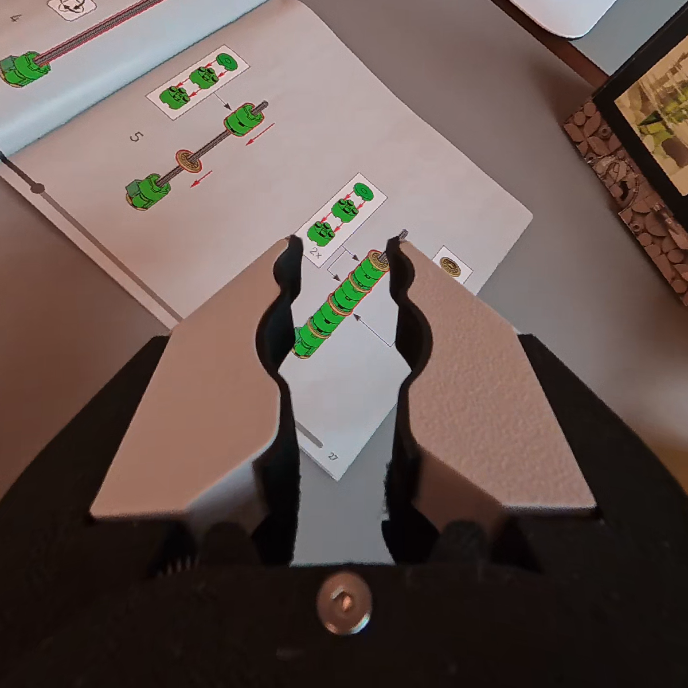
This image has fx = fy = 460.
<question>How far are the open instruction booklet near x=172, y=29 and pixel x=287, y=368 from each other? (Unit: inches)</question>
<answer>about 6.9 in</answer>
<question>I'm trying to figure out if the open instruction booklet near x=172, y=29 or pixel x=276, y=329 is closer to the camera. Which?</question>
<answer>pixel x=276, y=329</answer>
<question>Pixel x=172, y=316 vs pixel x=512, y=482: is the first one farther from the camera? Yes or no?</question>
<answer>yes</answer>
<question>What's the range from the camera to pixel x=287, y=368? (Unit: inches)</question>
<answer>about 8.0 in</answer>
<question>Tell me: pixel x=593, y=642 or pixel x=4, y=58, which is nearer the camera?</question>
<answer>pixel x=593, y=642</answer>
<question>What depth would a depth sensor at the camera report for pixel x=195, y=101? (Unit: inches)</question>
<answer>about 8.3 in</answer>
